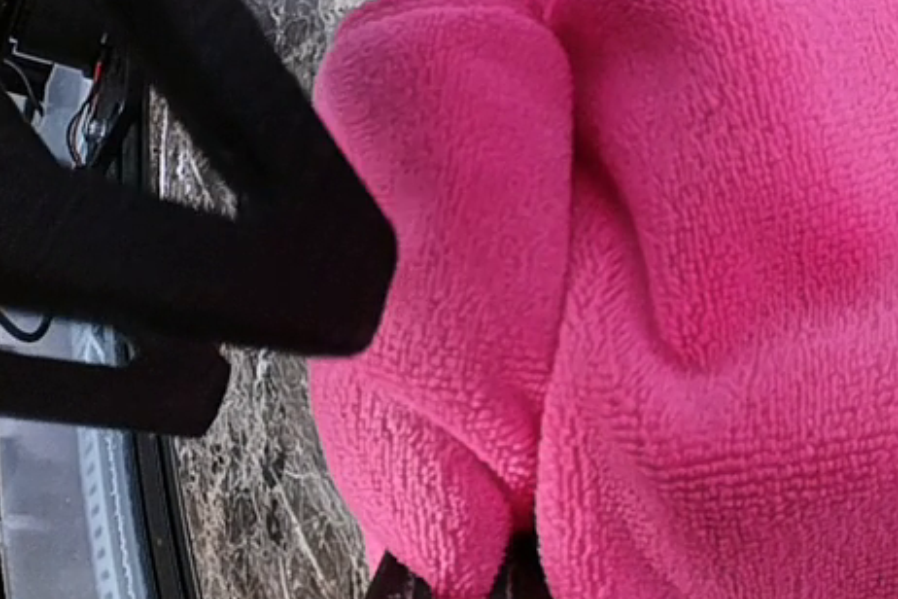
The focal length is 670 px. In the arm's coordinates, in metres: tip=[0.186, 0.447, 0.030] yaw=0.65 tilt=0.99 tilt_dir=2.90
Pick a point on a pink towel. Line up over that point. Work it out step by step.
Pink towel: at (739, 195)
Spot straight below the gripper: (539, 541)
Error right in the image ≈ 0.049 m
Error up in the image ≈ 0.047 m
Image right, in the arm's axes = (cos(yaw), sin(yaw)) = (cos(0.65), sin(0.65)) = (0.796, 0.605)
Image up, in the arm's axes = (-sin(yaw), cos(yaw)) = (-0.605, 0.796)
Move = error right × image right + error up × image up = 0.049 × (0.796, 0.605) + 0.047 × (-0.605, 0.796) = (0.011, 0.067) m
New position = tip + move = (0.186, 0.447) + (0.011, 0.067) = (0.197, 0.514) m
Length of the move = √(0.011² + 0.067²) = 0.068 m
Lined up to begin with (within 0.02 m)? 0.068 ≥ 0.02, so no
